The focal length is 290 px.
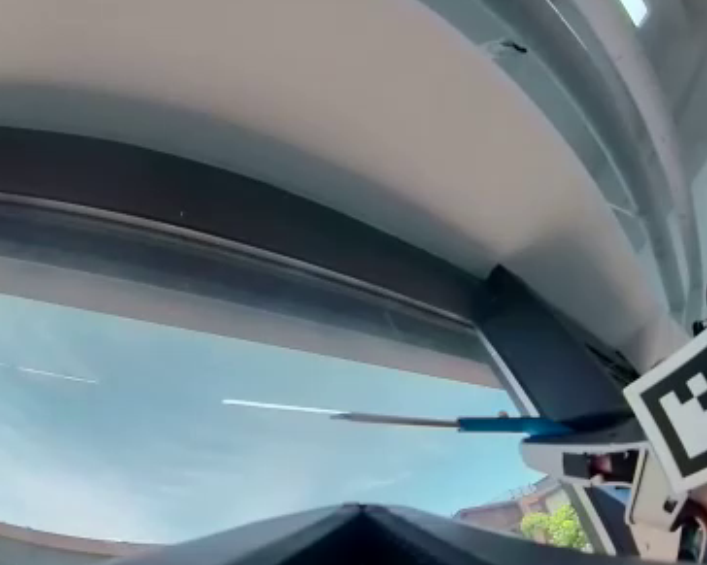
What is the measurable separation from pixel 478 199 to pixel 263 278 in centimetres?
35.9

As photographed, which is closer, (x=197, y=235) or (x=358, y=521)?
(x=358, y=521)

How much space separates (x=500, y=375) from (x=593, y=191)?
409mm

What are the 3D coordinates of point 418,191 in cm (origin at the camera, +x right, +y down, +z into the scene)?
(9.6, -14.0, 44.4)

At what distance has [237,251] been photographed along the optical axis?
0.381 m

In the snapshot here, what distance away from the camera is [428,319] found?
1.697 ft

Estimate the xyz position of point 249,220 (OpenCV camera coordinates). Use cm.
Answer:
(-13.5, -8.5, 38.3)

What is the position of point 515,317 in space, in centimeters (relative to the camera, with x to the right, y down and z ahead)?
(29.3, 5.2, 48.5)

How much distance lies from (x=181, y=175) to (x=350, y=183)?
22.1cm

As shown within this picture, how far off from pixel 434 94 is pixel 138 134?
1.209ft

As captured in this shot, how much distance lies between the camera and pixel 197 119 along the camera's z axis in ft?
1.081

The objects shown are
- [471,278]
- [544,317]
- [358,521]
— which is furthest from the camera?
[471,278]

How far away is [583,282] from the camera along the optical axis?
0.637 meters

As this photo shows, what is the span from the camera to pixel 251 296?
0.426 meters

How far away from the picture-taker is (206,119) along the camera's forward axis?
0.332 meters

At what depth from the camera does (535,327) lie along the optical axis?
1.459ft

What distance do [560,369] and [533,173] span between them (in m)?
0.325

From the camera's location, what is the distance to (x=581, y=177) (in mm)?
464

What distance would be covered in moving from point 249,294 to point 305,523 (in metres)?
0.382

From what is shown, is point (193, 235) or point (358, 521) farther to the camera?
point (193, 235)

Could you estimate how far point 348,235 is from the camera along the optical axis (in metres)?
0.444

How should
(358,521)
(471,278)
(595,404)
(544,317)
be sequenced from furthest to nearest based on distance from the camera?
(471,278)
(544,317)
(595,404)
(358,521)

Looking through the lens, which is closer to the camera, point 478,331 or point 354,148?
point 354,148
